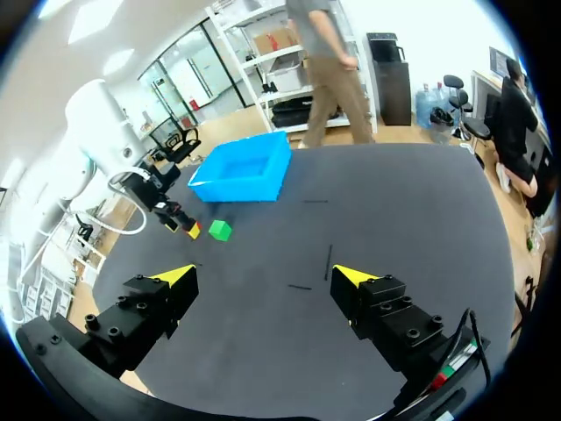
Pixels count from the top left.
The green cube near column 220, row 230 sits 353 millimeters from the camera.
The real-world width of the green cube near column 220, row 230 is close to 48 millimeters.
